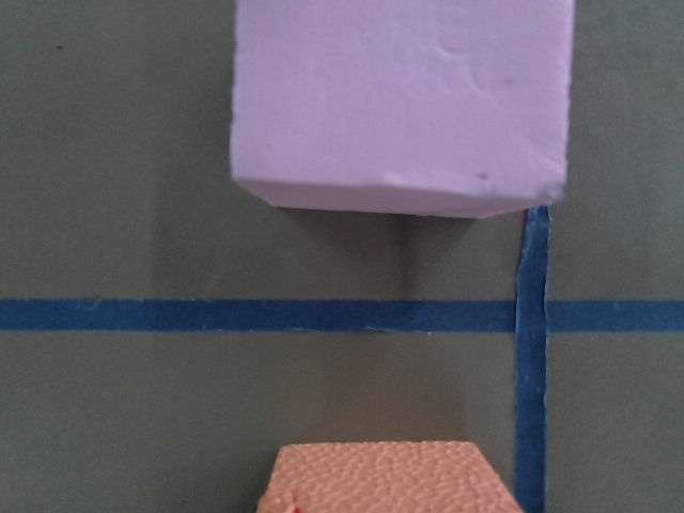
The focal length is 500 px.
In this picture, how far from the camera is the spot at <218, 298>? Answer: 15.2 cm.
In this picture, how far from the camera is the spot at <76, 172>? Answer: 15.1 cm.
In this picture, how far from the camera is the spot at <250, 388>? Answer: 15.2 cm.
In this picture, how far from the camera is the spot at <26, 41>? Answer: 15.0 cm.
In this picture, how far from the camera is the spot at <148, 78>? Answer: 15.0 cm.
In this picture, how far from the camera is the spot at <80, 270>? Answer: 15.1 cm.
